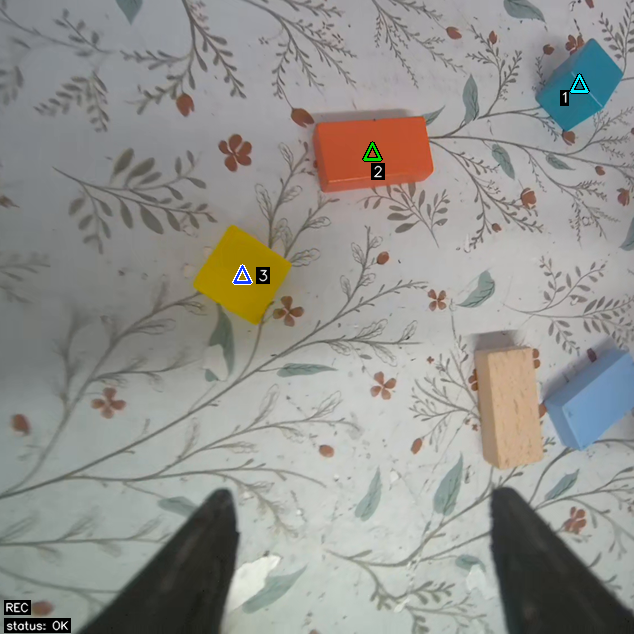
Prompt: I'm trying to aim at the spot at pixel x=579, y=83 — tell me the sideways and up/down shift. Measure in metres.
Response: right 0.126; up 0.092

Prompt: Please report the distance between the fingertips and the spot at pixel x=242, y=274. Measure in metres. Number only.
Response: 0.103

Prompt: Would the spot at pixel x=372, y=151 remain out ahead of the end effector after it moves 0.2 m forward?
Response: Nope

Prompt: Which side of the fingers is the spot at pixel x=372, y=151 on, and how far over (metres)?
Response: right 0.005

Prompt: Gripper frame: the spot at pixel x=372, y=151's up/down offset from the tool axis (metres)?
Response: up 0.062

